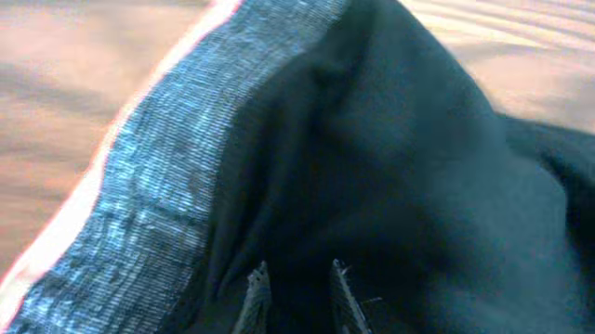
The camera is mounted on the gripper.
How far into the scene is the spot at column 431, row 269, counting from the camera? approx. 108 mm
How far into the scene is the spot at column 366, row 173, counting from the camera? approx. 116 mm
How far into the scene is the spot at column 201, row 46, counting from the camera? approx. 125 mm
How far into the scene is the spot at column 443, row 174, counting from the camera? approx. 118 mm
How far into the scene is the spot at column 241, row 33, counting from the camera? approx. 129 mm
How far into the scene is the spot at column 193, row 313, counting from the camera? approx. 99 mm
